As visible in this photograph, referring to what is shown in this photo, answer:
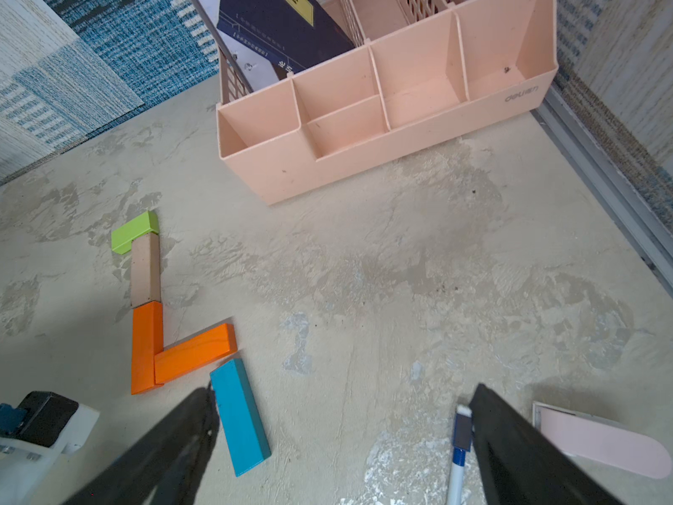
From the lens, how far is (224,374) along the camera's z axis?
0.285 m

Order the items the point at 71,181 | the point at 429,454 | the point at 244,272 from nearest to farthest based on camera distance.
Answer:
the point at 429,454 → the point at 244,272 → the point at 71,181

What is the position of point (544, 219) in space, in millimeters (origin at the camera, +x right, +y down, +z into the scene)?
(199, -29, 266)

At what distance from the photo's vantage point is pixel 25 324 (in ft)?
1.322

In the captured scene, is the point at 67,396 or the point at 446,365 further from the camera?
the point at 67,396

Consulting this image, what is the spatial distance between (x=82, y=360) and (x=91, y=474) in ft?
0.398

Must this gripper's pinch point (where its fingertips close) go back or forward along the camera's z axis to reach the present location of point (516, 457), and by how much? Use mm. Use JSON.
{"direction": "back", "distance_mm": 23}

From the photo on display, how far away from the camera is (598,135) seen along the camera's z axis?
31.6 centimetres

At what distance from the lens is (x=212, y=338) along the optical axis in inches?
11.91

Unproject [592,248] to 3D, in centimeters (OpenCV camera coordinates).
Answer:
(22.9, -0.3, 24.7)

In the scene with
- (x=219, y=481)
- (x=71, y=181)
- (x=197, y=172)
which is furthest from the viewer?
(x=71, y=181)

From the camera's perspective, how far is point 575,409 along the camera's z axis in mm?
215

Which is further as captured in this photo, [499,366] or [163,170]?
[163,170]

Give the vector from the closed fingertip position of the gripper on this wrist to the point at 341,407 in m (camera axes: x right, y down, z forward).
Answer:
(0.002, 0.082, 0.164)

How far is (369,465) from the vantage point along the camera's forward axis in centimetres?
23.9

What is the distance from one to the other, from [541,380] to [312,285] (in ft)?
0.715

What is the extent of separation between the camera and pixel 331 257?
31.2 cm

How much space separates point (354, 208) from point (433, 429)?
214mm

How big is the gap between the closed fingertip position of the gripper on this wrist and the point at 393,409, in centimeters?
17.8

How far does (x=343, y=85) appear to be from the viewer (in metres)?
0.295

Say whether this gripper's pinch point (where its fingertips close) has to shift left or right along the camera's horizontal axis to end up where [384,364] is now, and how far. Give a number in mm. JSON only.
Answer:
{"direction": "right", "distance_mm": 42}

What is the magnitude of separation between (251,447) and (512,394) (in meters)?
0.228

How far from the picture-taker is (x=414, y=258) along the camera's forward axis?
287 mm

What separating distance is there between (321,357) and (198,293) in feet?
0.562

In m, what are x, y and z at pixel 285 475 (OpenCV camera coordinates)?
(-0.045, 0.184, 0.253)

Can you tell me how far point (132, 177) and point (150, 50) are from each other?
20.2 cm

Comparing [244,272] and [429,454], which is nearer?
[429,454]
